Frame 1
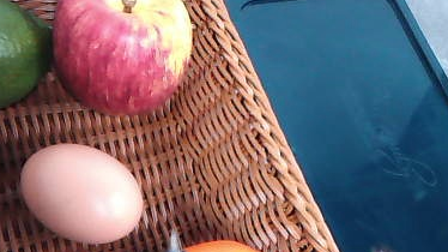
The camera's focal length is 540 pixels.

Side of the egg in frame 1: left.
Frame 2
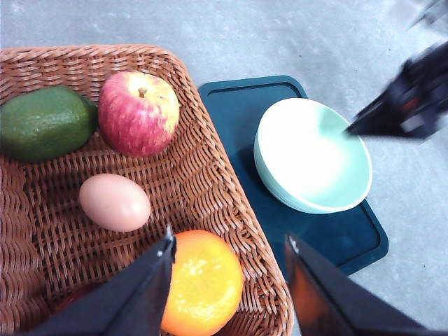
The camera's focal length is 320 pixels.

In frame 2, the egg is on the left.
